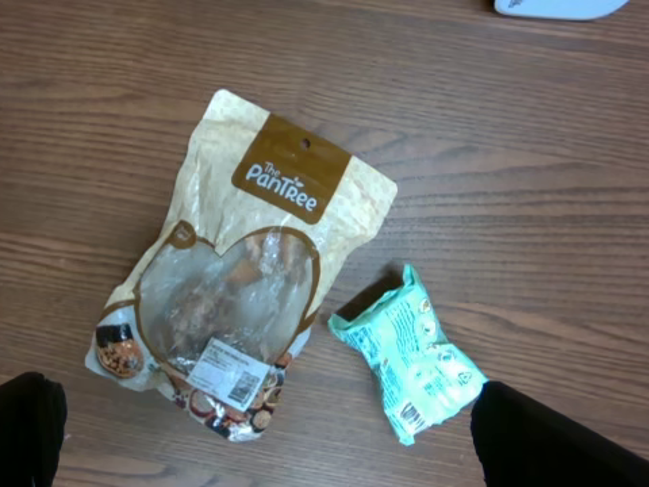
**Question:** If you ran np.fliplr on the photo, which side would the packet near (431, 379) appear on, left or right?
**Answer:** left

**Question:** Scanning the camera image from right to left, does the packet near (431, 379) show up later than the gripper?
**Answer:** no

